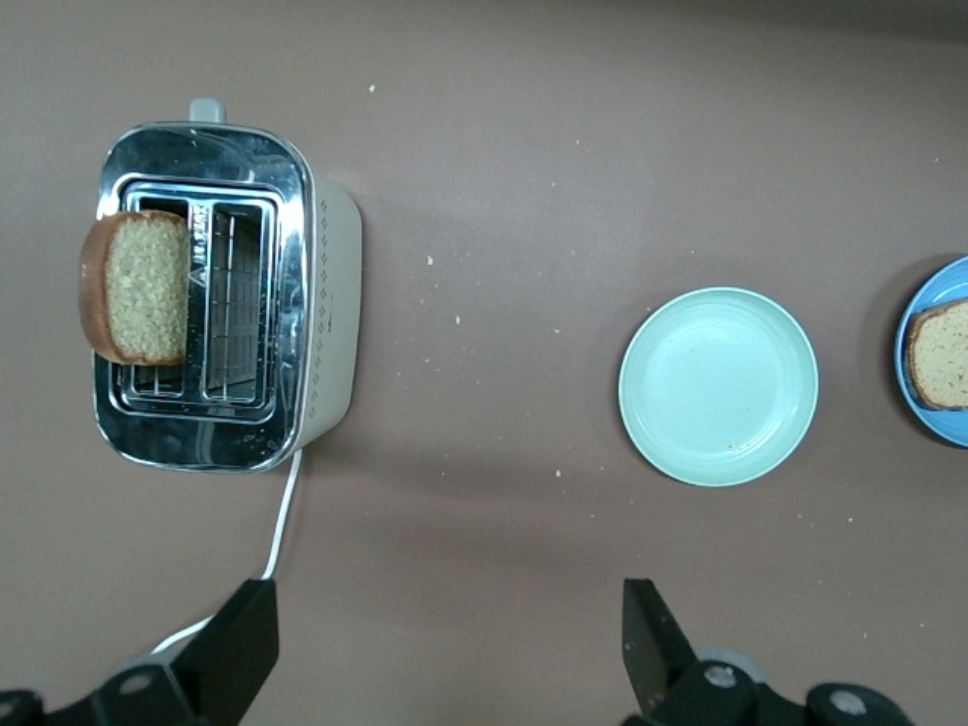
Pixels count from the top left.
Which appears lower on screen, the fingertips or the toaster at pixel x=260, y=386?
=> the fingertips
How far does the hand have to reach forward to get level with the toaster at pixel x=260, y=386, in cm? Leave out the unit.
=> 25.7
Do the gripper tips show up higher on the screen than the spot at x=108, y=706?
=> yes
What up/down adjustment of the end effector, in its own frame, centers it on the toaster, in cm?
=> up by 2.8
